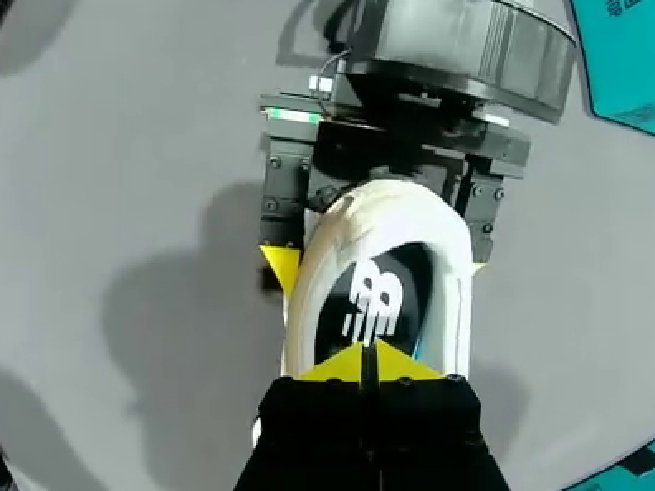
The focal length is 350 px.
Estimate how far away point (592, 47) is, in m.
0.252
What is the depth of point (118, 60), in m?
0.198
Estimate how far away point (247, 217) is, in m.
0.214
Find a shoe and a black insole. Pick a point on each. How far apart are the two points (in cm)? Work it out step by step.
Shoe: pixel (386, 266), depth ≈ 18.4 cm
Black insole: pixel (379, 300), depth ≈ 18.4 cm
Gap in the image plane ≈ 1.8 cm
Depth gap = 18.4 − 18.4 = 0.0 cm
Straight-line distance = √(gap in the image plane² + depth gap²) = √(1.8² + 0.0²) = 1.8 cm
